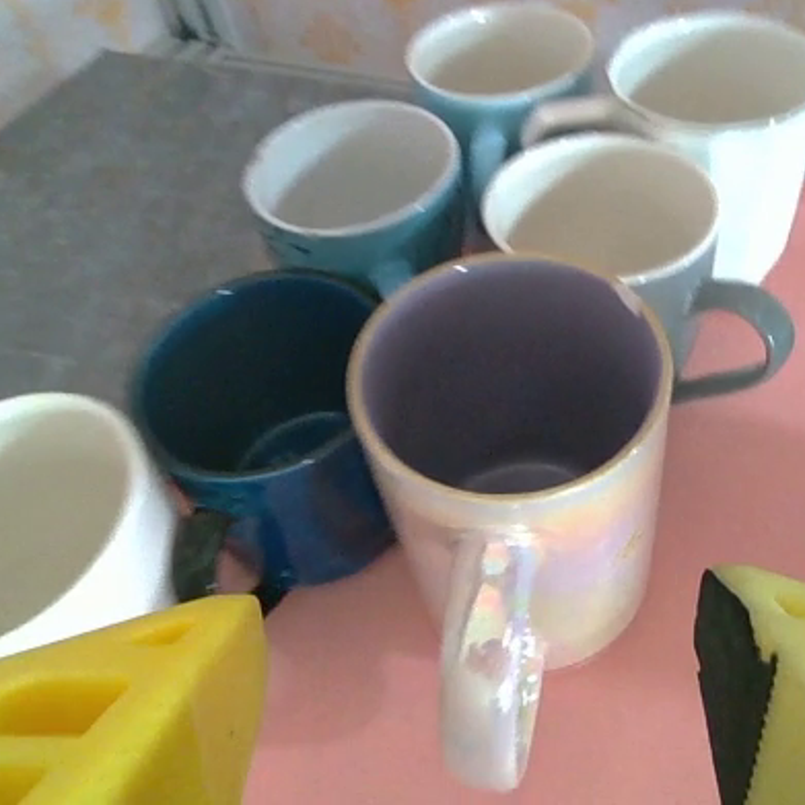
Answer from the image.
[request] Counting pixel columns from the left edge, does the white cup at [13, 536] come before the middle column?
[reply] yes
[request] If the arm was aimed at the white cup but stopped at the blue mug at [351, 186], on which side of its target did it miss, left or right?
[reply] right
